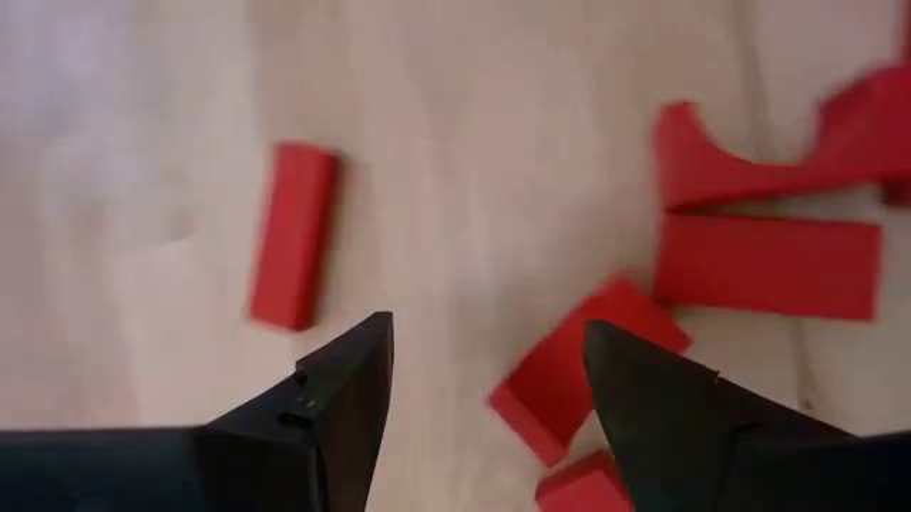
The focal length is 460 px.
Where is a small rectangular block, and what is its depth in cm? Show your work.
Location: (305, 164)
Edge pixels: (279, 326), (308, 145)
Size in the image = √((308 - 279)² + (326 - 145)²) = 183 px
Real size ≈ 7.4 cm
Depth = focal length · real size / size in the image = 460 · 7.4 / 183 = 18.6 cm
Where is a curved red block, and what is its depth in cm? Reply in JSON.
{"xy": [861, 154], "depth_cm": 12.2}
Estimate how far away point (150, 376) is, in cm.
22.5
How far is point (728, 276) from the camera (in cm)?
14.1
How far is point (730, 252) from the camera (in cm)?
14.0
